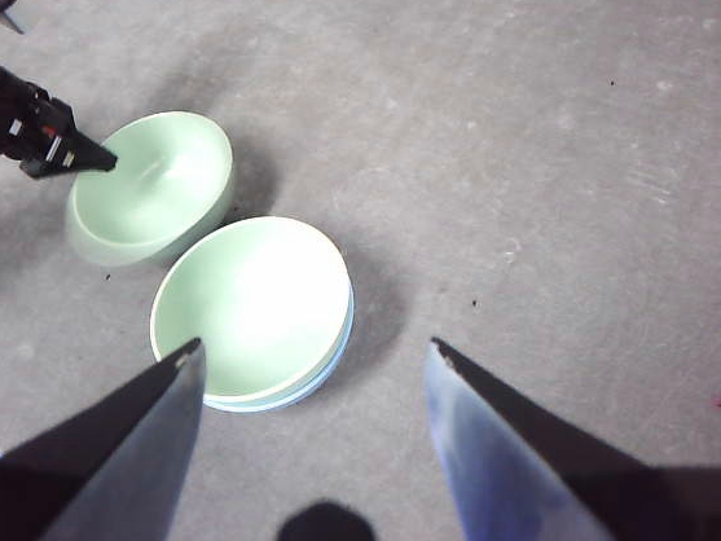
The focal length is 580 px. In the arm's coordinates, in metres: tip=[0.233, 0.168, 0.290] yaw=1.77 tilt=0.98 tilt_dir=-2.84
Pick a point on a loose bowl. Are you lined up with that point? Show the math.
Loose bowl: at (152, 205)
Spot straight below the gripper: (378, 534)
Gap right in the image ≈ -0.190 m
Gap up in the image ≈ 0.268 m
Image right, in the arm's axes = (cos(yaw), sin(yaw)) = (cos(1.77), sin(1.77)) = (-0.198, 0.980)
Image up, in the arm's axes = (-sin(yaw), cos(yaw)) = (-0.980, -0.198)
Move = gap right * image right + gap up * image up = -0.190 * (-0.198, 0.980) + 0.268 * (-0.980, -0.198) = (-0.225, -0.239) m
Goal = tip + move = (0.233, 0.168) + (-0.225, -0.239) = (0.008, -0.071) m
Length of the move = sqrt((-0.225)^2 + (-0.239)^2) = 0.328 m
Lined up (within 0.02 m)? 0.328 >= 0.02, so no
